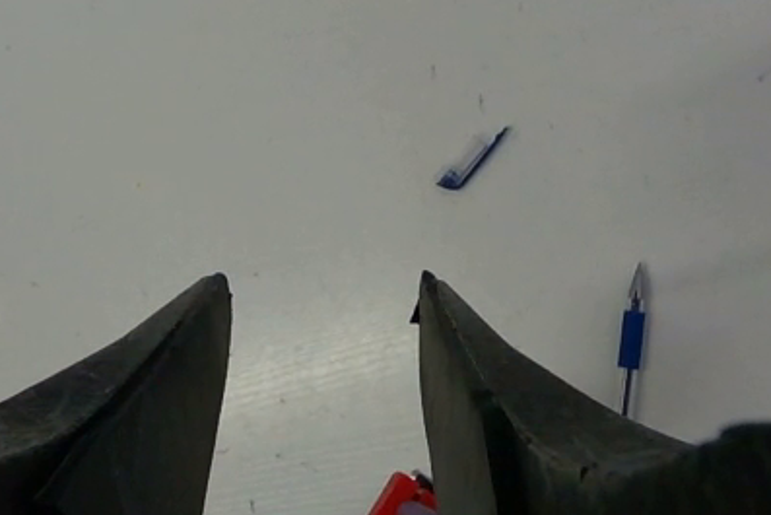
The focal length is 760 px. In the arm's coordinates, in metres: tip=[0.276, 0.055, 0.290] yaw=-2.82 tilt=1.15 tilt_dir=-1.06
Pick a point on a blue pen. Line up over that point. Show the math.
Blue pen: pixel (636, 304)
Spot straight below the gripper: (550, 353)
Error right in the image ≈ 0.044 m
Error up in the image ≈ 0.024 m
Image right, in the arm's axes = (cos(yaw), sin(yaw)) = (cos(-2.82), sin(-2.82)) = (-0.949, -0.316)
Image up, in the arm's axes = (-sin(yaw), cos(yaw)) = (0.316, -0.949)
Move = error right × image right + error up × image up = 0.044 × (-0.949, -0.316) + 0.024 × (0.316, -0.949) = (-0.034, -0.037) m
Goal = tip + move = (0.276, 0.055) + (-0.034, -0.037) = (0.242, 0.018) m
Distance to move = √((-0.034)² + (-0.037)²) = 0.050 m
Already lined up (within 0.02 m)? 0.050 ≥ 0.02, so no
